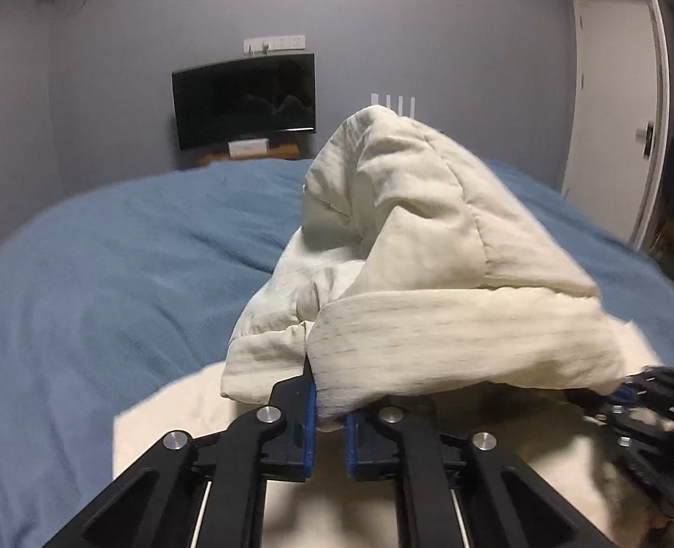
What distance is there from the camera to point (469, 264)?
4.15 inches

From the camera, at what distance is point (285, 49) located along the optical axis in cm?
121.4

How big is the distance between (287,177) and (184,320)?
0.451 metres

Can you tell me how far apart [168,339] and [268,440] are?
0.240 m

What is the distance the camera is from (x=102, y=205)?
57.7 centimetres

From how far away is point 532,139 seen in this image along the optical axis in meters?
1.570

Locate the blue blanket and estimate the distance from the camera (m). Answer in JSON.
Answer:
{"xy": [86, 295], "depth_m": 0.298}

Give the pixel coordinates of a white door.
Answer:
(612,109)

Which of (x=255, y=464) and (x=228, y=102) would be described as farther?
(x=228, y=102)

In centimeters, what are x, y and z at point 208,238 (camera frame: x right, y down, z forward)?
(-19.1, -5.3, 41.7)

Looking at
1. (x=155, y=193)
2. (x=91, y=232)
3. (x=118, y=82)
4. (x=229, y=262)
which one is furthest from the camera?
(x=118, y=82)

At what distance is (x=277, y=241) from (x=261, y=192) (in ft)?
0.677

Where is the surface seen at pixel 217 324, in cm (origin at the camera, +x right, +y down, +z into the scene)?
(-12.1, 5.1, 28.4)

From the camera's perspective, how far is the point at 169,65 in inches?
43.83

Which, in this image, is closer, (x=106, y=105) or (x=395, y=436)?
(x=395, y=436)

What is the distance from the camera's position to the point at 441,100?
1393mm

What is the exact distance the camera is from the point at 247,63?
111.6cm

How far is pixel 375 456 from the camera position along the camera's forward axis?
67 millimetres

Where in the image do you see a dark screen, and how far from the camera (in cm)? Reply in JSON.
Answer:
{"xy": [245, 99], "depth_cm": 120.8}

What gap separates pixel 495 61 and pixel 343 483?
2.036 m
